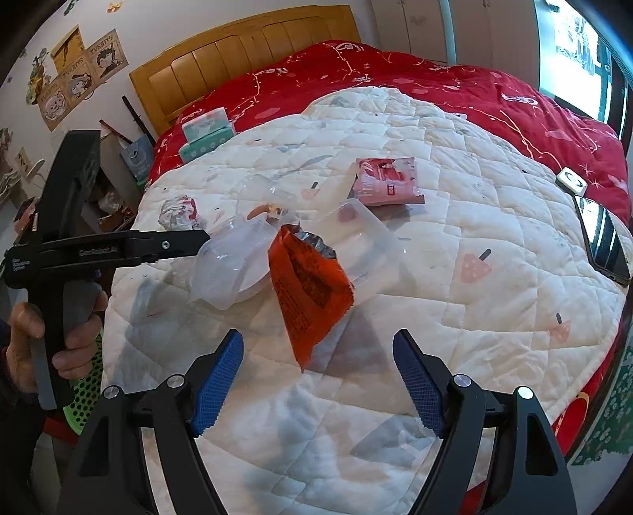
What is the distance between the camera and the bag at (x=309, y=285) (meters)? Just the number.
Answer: 0.132
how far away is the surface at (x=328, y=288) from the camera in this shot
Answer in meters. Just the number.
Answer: 0.121
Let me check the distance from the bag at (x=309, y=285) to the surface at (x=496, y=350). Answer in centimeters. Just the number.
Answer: 13.3
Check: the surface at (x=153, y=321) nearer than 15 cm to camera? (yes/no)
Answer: No.
